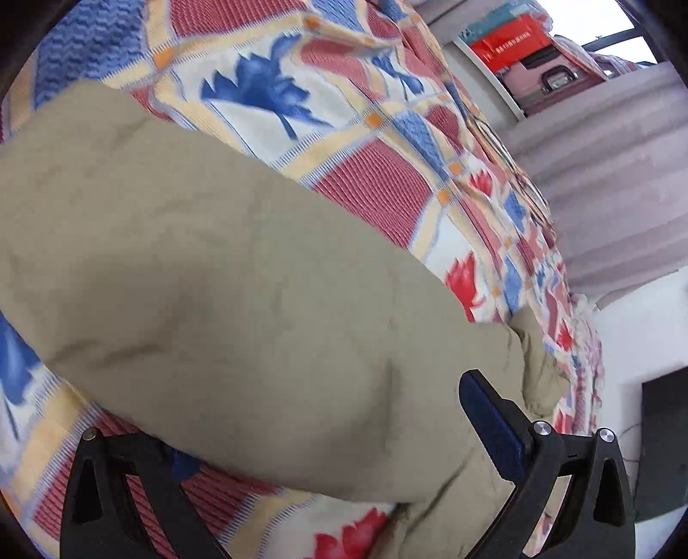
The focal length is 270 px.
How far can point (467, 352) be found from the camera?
216 millimetres

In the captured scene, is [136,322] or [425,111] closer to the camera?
[136,322]

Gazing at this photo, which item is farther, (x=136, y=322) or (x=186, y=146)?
(x=186, y=146)

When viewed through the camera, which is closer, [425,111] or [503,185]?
[425,111]

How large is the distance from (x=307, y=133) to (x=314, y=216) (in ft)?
0.295

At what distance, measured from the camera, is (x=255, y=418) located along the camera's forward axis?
0.332 feet

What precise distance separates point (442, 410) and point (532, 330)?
0.922 feet

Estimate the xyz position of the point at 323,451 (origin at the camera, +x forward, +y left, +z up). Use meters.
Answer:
(0.114, 0.011, -0.076)

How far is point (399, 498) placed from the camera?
13.4 cm

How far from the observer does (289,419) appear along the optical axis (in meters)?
0.109

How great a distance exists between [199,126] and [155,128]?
0.113 feet

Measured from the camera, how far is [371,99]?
0.247 meters

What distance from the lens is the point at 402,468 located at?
0.135 metres

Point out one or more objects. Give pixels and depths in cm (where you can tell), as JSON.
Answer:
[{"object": "sleeve", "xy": [215, 280], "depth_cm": 11.0}, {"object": "pale curtain", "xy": [611, 181]}, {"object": "window", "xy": [584, 18]}]

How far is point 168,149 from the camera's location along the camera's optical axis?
10.9 centimetres

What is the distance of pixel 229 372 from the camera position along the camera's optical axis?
0.102 m

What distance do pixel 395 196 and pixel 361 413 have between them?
19.0cm

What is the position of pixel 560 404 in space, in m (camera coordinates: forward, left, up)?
(0.508, -0.591, -0.304)
